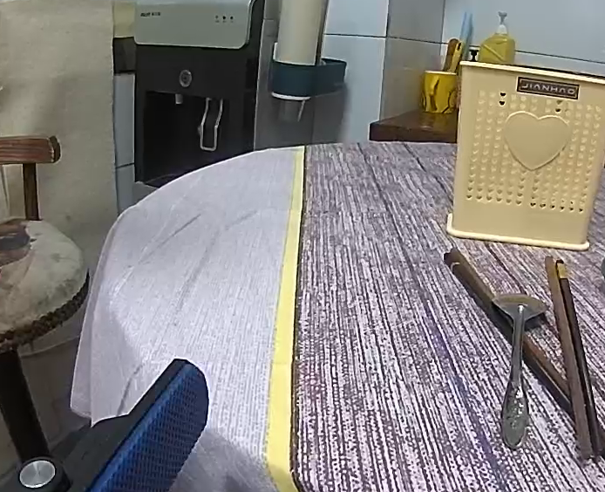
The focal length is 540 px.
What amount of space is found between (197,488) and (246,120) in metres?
0.84

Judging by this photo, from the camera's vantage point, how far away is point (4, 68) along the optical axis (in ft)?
2.75

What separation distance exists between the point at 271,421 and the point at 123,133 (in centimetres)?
104.3

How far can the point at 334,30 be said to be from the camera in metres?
1.13

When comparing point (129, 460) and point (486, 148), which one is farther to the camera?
point (486, 148)

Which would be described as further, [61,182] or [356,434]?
[61,182]

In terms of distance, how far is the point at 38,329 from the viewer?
1.813 ft

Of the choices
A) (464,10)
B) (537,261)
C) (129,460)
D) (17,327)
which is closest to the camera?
(129,460)

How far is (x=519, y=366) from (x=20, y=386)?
675mm

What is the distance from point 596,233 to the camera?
0.47 metres

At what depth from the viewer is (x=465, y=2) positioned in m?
1.32

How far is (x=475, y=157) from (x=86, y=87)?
2.889ft

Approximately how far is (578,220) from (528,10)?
3.530 feet

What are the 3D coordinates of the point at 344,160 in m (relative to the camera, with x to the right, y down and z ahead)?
(0.055, -0.113, 0.707)

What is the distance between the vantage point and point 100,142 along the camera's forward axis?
109.6 cm

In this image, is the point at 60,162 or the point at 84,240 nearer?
the point at 60,162

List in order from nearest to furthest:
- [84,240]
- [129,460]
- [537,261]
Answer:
[129,460], [537,261], [84,240]

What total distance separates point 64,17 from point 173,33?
0.23m

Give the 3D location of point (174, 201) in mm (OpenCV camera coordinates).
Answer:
(-131, -43, 533)

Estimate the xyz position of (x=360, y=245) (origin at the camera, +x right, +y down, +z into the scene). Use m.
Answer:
(0.048, 0.000, 0.439)

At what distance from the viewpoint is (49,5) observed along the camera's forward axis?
887mm

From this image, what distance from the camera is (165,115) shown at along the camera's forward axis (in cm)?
111.3

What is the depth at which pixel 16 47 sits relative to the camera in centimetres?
85.1
